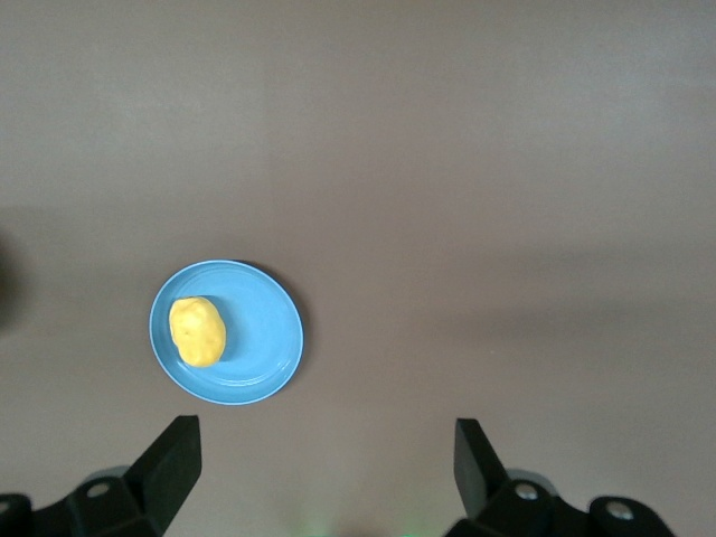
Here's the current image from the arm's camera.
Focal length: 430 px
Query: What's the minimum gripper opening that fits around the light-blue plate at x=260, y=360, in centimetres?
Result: 20 centimetres.
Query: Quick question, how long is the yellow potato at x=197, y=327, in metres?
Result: 0.09 metres.
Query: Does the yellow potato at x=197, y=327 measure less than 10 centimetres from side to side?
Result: Yes.
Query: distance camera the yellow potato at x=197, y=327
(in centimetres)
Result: 52 centimetres.
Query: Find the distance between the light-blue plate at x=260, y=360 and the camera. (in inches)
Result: 23 inches.
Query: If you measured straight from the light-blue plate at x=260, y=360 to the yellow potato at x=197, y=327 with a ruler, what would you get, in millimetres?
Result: 98 millimetres.
